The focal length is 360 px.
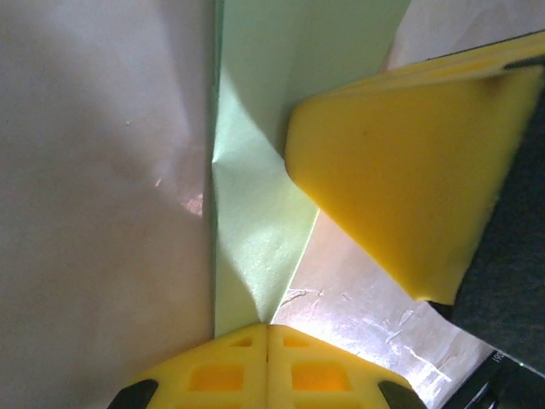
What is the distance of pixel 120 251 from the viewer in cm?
6.0

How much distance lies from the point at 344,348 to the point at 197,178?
0.304 feet

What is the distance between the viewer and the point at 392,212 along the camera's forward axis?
2.16 inches

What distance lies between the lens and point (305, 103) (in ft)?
0.222

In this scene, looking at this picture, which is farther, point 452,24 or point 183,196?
point 452,24

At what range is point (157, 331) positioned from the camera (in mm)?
72

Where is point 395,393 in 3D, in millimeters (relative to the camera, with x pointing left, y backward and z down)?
(-21, -60, 32)

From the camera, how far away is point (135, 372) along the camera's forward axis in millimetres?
72

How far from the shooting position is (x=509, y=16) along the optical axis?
11.1 centimetres

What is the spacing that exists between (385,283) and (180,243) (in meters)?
0.086

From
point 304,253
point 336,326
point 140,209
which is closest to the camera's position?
point 140,209

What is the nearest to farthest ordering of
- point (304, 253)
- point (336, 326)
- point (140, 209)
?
point (140, 209), point (304, 253), point (336, 326)

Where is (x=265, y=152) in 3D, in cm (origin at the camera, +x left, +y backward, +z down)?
(0.1, -7.1, -1.0)

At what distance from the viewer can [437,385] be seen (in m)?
0.231

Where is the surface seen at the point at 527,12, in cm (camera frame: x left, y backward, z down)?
(-8.2, -11.7, -6.2)

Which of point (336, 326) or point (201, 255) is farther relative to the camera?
point (336, 326)

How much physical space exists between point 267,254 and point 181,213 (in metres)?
0.025

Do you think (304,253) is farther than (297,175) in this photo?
Yes

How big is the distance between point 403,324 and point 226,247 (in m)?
0.111

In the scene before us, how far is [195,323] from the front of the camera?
77 mm

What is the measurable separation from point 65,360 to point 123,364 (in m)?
0.011

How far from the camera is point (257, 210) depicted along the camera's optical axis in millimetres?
75

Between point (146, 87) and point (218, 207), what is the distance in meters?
0.025
